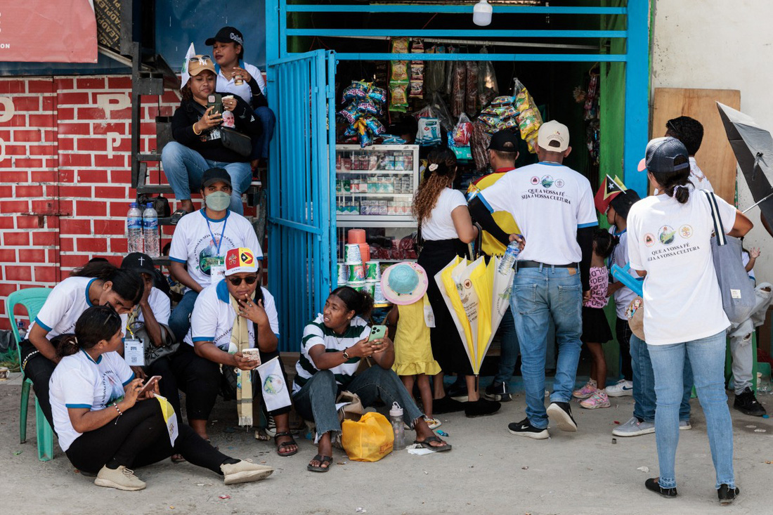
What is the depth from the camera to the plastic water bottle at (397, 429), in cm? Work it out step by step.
Edge pixels: (395, 402), (400, 450)
True size across the view ≈ 29.9 cm
Apparent size = √((400 - 395)² + (450 - 402)²) = 48 px
Focal length ≈ 850 px
Depth = focal length × true size / apparent size = 850 × 29.9 / 48 = 529.5 cm
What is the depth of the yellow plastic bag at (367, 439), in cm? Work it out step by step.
Edge pixels: (341, 437), (394, 437)
True size across the view ≈ 31.7 cm
Apparent size = 394 - 341 = 53 px
Depth = focal length × true size / apparent size = 850 × 31.7 / 53 = 508.4 cm
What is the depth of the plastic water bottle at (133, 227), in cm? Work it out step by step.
Edge pixels: (133, 202), (135, 252)
True size across the view ≈ 36.7 cm
Apparent size = √((135 - 133)² + (252 - 202)²) = 50 px
Depth = focal length × true size / apparent size = 850 × 36.7 / 50 = 623.9 cm
